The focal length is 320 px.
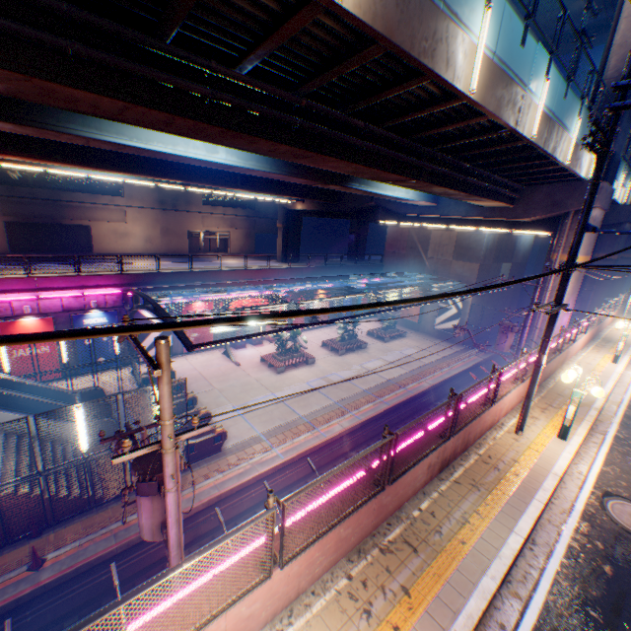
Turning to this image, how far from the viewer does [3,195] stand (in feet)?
105

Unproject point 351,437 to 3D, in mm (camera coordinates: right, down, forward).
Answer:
(2222, 7520, 19484)

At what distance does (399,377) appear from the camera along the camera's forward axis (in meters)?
26.5

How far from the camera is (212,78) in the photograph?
7453mm

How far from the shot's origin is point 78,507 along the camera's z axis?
1232 centimetres

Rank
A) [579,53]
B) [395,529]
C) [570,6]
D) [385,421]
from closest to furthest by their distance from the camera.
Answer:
1. [395,529]
2. [579,53]
3. [385,421]
4. [570,6]

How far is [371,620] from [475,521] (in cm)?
315

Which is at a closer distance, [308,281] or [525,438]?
[525,438]

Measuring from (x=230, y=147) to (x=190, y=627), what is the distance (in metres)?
11.0

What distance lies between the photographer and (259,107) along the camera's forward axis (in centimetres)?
800

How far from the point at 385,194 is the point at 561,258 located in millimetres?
11652

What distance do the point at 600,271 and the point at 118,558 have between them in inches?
1559

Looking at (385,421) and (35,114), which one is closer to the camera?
(35,114)

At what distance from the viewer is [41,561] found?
1072 cm

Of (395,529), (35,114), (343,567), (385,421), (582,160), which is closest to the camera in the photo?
(343,567)

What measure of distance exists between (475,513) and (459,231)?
105ft

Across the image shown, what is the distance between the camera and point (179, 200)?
42.6 m

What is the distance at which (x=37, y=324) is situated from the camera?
20.0m

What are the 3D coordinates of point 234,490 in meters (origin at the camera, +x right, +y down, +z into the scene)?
(-3.74, 8.05, 14.52)

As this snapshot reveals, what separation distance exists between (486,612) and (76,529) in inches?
550

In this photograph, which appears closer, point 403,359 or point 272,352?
point 272,352

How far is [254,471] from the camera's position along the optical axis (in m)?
15.4

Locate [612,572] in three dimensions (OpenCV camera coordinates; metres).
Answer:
(5.74, 4.96, 6.09)
